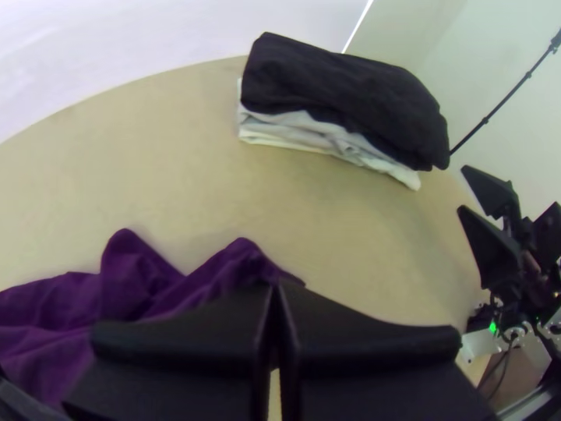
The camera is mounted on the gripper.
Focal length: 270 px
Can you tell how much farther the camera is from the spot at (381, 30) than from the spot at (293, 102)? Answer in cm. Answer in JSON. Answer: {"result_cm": 55.8}
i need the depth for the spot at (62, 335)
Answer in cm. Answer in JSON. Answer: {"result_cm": 16.0}
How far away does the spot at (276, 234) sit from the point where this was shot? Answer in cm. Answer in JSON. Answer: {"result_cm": 31.5}
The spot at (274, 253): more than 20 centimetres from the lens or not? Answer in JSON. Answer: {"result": true}
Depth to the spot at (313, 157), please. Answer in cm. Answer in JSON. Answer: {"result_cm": 39.5}
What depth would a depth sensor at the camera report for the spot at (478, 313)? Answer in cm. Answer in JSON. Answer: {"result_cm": 33.8}
